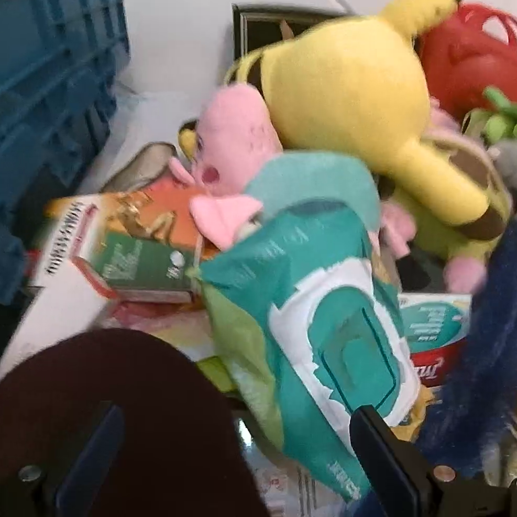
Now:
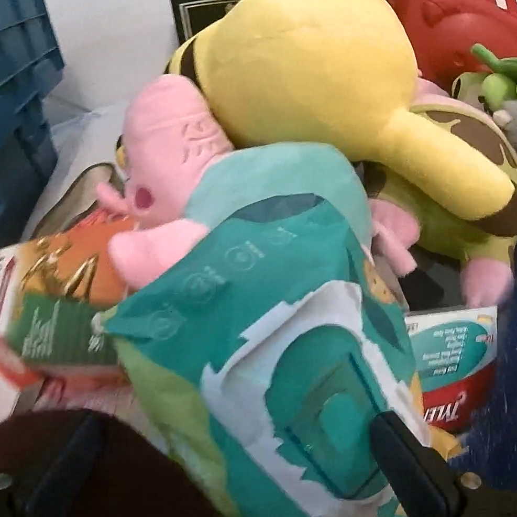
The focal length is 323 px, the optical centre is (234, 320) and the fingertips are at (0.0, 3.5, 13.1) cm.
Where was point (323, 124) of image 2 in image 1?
[354, 143]
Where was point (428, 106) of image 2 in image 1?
[435, 137]
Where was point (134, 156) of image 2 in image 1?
[207, 142]
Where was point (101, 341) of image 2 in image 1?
[178, 272]
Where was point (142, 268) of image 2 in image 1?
[215, 225]
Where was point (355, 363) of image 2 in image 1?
[368, 317]
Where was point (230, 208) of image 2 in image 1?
[282, 194]
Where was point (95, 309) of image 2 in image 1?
[174, 248]
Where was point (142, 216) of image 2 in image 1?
[208, 188]
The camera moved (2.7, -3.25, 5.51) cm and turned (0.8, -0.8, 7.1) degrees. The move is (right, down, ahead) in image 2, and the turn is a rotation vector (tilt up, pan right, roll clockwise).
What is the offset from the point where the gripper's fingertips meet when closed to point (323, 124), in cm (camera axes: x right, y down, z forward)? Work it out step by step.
Match in image 1: (354, 143)
Lens distortion: too large to triangulate
Depth by eye ≈ 13.7 cm
Right of the camera ≈ 4.5 cm
Down from the camera ≈ -9.8 cm
Offset = (right, down, depth) - fingertips = (4.5, -9.8, 13.7) - (0.0, 3.5, 13.1) = (4.5, -13.3, 0.6) cm
Would closing now pinch that exact spot? no
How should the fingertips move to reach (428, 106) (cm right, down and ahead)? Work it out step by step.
Match in image 1: (435, 137)
Lens distortion: too large to triangulate
Depth by eye ≈ 15.2 cm
Right of the camera ≈ 13.0 cm
Down from the camera ≈ -14.3 cm
Offset = (right, down, depth) - fingertips = (13.0, -14.3, 15.2) - (0.0, 3.5, 13.1) = (13.0, -17.8, 2.1) cm
Would closing now pinch that exact spot? no
